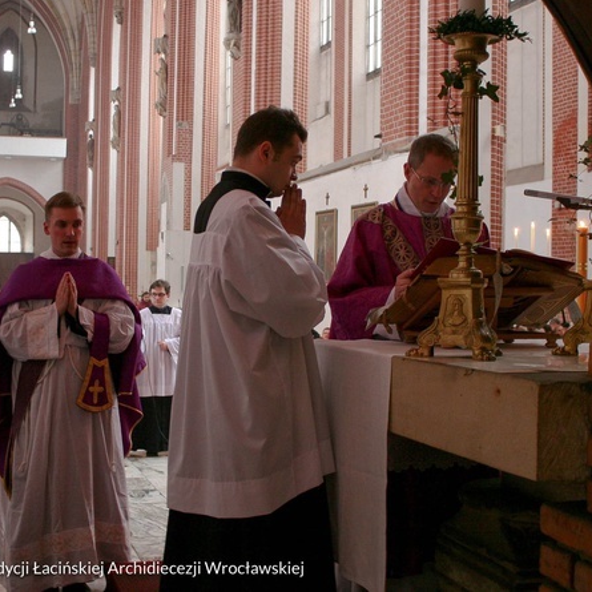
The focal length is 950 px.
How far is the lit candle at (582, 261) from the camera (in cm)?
345.3
